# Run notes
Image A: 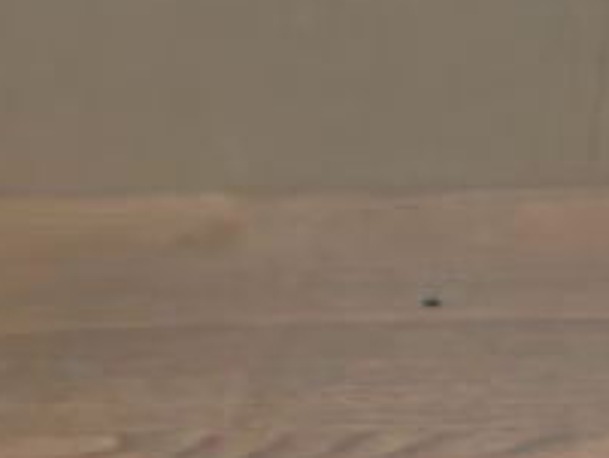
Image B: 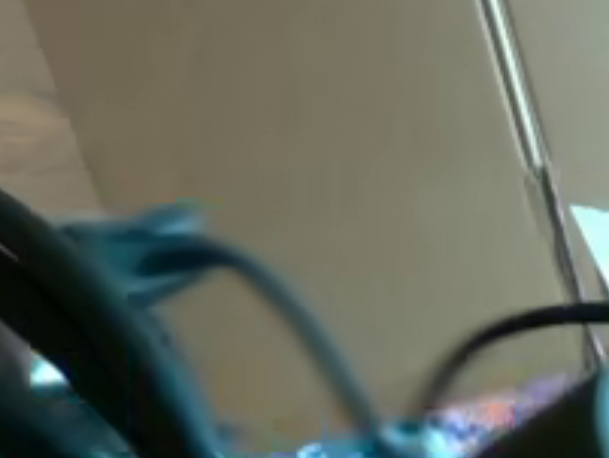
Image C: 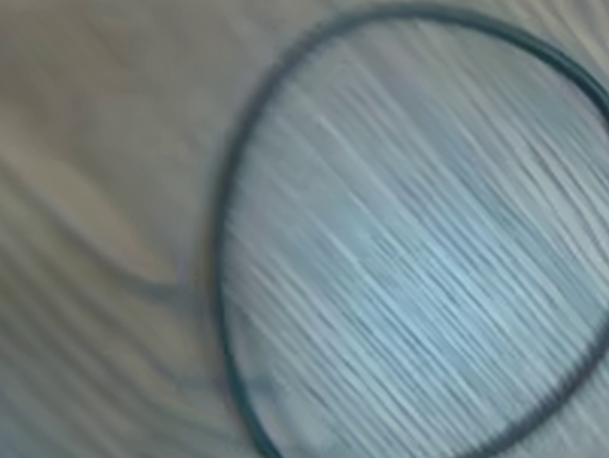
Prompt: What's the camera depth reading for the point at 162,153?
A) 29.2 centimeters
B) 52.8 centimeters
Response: A

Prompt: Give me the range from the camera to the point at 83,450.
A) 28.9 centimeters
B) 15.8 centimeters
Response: A

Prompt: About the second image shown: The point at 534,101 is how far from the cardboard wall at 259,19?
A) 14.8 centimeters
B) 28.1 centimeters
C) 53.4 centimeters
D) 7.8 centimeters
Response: B

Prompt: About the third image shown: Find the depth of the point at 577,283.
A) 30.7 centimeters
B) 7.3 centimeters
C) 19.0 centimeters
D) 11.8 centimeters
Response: A

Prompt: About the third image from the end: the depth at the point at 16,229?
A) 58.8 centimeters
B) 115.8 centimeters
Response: A

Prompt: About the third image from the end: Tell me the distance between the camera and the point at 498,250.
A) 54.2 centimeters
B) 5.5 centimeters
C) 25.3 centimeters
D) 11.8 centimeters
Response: A

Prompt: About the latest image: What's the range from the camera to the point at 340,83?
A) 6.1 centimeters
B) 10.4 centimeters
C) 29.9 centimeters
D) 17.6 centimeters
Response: C

